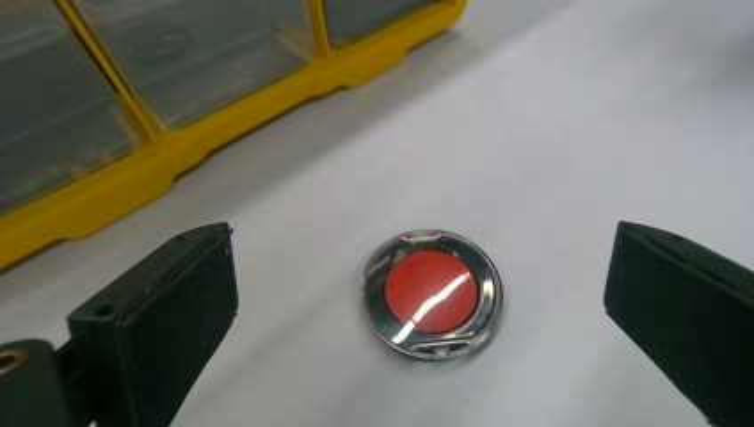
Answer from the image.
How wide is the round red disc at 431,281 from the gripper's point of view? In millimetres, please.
~38 millimeters.
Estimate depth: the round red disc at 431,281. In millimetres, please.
~172 millimeters.
